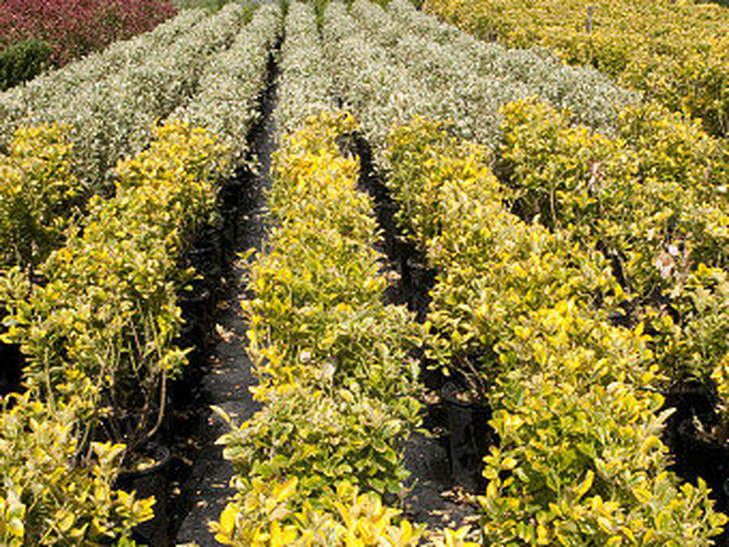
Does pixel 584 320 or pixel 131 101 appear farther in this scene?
pixel 131 101

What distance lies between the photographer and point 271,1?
160ft

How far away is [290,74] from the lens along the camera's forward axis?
18157mm

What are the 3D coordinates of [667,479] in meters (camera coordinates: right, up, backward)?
(1.18, -0.80, -3.69)

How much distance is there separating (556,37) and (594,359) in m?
18.3

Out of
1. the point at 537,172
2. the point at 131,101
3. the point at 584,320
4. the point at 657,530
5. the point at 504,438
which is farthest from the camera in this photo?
the point at 131,101

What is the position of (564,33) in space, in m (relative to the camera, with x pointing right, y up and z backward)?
(4.57, 5.48, -21.76)

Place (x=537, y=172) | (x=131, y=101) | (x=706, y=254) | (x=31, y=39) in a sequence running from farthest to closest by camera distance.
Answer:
1. (x=31, y=39)
2. (x=131, y=101)
3. (x=537, y=172)
4. (x=706, y=254)

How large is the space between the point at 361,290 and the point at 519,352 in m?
1.23

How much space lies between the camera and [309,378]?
4347mm

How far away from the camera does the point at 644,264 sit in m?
6.85

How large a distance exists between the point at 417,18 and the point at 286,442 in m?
27.2

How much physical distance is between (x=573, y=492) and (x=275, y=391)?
4.42ft

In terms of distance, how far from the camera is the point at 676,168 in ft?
30.9

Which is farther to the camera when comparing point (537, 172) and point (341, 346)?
point (537, 172)

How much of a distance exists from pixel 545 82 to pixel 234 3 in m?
30.9

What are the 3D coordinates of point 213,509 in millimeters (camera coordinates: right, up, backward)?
(-1037, -1618, -6507)

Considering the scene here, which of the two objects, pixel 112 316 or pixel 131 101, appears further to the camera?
pixel 131 101

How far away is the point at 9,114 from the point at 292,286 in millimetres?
8470

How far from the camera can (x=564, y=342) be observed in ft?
15.1

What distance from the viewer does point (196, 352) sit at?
8.52m

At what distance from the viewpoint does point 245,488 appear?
12.4ft

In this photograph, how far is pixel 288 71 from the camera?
18564 millimetres
